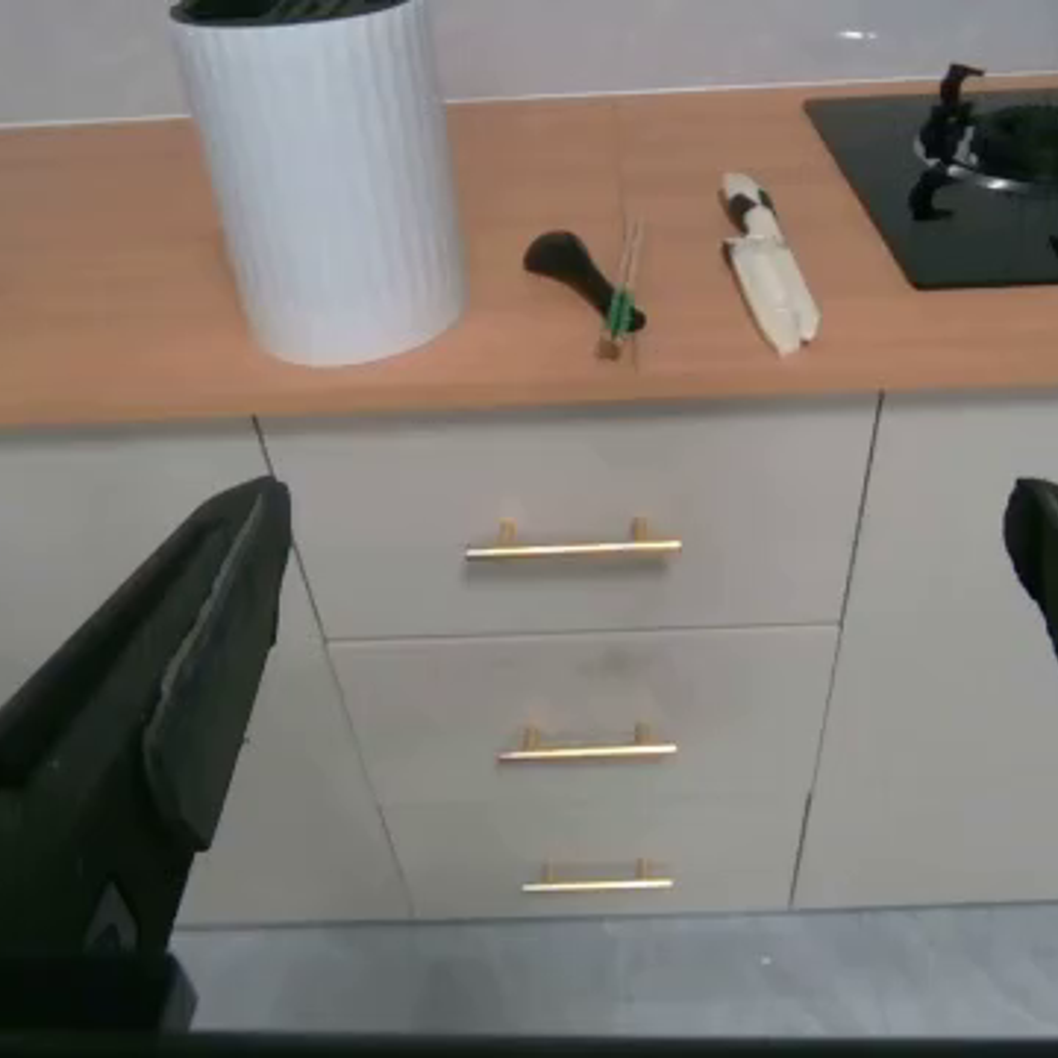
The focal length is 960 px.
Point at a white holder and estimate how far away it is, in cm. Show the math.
Position in the image: (318, 177)
Endpoints: (215, 191), (447, 154)
Span in the image = √((447 - 215)² + (191 - 154)²) = 235 px
Real span ≈ 12.8 cm
Depth = focal length · real span / span in the image = 960 · 12.8 / 235 = 52.3 cm
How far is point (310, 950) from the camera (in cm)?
106.1
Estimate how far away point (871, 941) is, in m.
1.017
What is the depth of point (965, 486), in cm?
62.0
